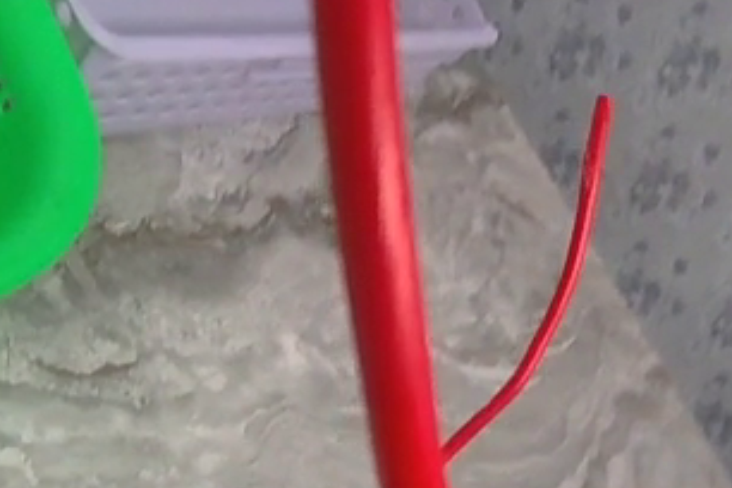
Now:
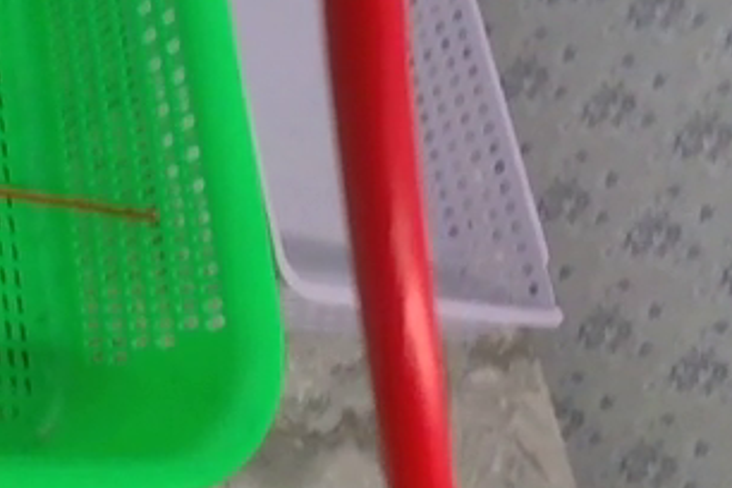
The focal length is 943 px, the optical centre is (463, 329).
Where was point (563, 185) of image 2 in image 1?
out of view
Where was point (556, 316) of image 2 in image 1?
[489, 33]
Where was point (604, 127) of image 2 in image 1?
out of view
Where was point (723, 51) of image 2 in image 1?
out of view
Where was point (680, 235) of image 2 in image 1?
out of view
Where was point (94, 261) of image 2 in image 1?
out of view
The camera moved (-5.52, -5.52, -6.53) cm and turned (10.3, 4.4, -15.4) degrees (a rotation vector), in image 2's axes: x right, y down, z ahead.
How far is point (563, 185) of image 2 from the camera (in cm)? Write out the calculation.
Same point in image 1: out of view, so can't triangulate
Estimated depth ~ 80.2 cm
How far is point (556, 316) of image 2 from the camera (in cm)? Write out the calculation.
Same point in image 1: (489, 33)
Lens distortion: small
Corrected for the turn = (489, 33) rotated by (-10.3, -4.4, 15.4) degrees = (470, 217)
Disparity in y = 217 - 316 = -99 px
Pixels from centre = 217 - 329 = -112 px
Depth = (focal length * move down - pixels from centre * move ahead) / disparity = (943 * (-5.52) - (-112) * (-6.53)) / (-99) = (-5205.36 - 731.36) / (-99) = -5936.72 / (-99) = 60.0 cm
